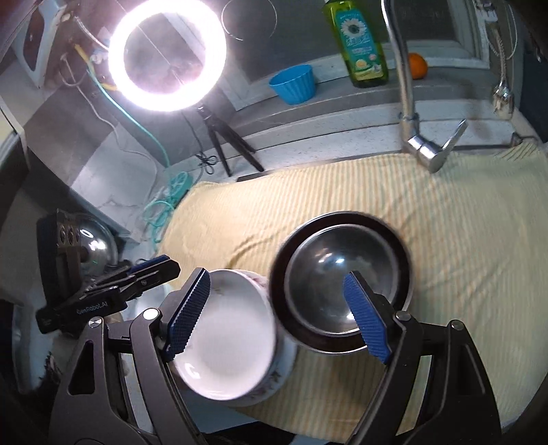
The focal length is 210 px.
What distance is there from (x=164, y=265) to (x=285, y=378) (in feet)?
0.585

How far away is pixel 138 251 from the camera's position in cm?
60.1

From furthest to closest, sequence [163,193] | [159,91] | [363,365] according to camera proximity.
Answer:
[163,193] → [159,91] → [363,365]

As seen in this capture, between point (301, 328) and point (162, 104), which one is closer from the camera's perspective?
point (301, 328)

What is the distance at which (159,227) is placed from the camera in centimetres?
59.8

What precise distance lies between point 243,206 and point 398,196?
279 mm

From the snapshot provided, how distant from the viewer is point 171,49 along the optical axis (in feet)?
1.173

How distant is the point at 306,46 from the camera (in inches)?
15.91

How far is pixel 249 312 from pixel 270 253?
3.86 inches

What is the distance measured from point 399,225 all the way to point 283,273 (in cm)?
16.6

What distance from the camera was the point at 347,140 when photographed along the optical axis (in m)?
0.426

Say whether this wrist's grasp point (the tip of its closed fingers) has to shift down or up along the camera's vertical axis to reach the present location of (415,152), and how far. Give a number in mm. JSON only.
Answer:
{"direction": "up", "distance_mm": 135}

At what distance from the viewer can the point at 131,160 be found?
61.2cm

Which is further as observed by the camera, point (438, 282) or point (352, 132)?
point (352, 132)

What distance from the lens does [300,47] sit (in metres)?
0.409

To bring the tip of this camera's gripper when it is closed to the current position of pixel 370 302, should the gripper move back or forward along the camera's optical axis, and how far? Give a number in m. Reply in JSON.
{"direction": "back", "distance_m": 0.048}

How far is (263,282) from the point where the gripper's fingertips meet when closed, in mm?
146

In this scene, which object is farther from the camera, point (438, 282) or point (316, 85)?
point (316, 85)

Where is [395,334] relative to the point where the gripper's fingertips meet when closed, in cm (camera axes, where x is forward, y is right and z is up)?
(-6.5, 4.6, -1.0)

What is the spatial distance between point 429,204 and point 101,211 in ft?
2.696

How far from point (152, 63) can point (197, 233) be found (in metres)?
0.434

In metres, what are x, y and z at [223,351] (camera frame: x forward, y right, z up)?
(0.245, -0.071, -0.187)

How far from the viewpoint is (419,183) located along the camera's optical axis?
0.257 metres

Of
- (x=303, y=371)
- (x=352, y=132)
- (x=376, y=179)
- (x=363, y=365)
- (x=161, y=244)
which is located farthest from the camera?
(x=161, y=244)

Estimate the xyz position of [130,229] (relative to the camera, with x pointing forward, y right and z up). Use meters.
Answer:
(0.606, -0.498, -0.045)

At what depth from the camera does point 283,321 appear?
0.186 meters

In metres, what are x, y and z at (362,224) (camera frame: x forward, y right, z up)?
(0.200, 0.088, -0.008)
